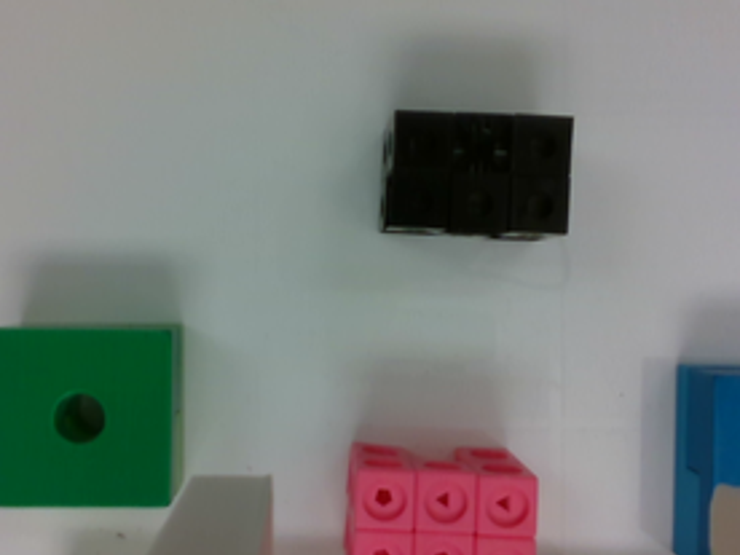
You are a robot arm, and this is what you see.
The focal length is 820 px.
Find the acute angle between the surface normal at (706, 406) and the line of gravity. 86°
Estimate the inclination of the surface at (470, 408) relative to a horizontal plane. 0°
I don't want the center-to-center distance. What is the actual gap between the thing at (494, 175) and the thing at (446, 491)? 7.1 centimeters
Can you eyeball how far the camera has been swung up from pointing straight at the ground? 5°
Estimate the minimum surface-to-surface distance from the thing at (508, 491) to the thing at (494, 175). 7.1 centimeters
